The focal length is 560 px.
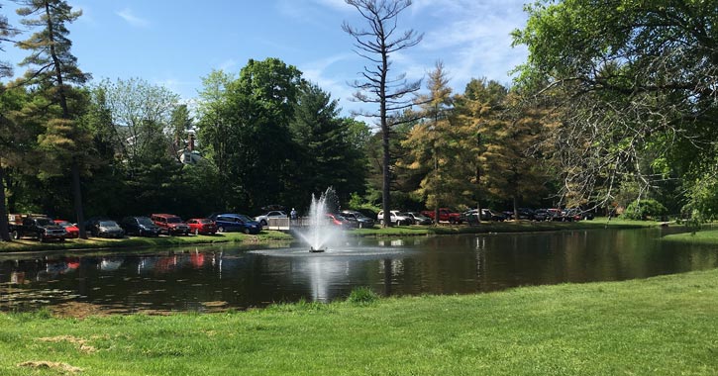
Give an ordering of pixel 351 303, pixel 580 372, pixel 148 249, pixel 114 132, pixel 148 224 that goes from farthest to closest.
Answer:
pixel 114 132, pixel 148 224, pixel 148 249, pixel 351 303, pixel 580 372

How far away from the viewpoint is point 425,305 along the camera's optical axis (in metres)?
13.9

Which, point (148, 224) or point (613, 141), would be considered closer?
point (613, 141)

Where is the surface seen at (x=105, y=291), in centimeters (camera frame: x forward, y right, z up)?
(1917, -874, -357)

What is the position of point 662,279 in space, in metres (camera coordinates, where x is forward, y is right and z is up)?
(18.58, 10.12, -3.06)

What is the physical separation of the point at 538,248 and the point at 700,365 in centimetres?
2943

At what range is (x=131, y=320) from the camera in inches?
504

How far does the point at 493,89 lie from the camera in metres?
64.9

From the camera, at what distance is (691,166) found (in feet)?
35.1

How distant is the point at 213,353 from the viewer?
863 centimetres

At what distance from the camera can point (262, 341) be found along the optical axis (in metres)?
9.49

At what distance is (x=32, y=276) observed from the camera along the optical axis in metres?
23.5

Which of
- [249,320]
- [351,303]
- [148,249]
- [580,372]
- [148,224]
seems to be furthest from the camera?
[148,224]

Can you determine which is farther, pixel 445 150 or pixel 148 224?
pixel 445 150

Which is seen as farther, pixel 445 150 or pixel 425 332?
pixel 445 150

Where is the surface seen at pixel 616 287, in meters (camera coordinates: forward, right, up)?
(16.55, 7.66, -2.96)

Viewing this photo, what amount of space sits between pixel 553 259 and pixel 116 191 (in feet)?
130

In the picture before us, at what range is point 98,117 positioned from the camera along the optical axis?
53688 mm

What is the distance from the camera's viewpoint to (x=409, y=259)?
93.7 feet

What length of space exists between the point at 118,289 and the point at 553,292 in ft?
47.7

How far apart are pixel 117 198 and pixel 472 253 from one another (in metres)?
34.8

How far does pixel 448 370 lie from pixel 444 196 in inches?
1956

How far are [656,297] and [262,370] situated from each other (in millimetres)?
10834
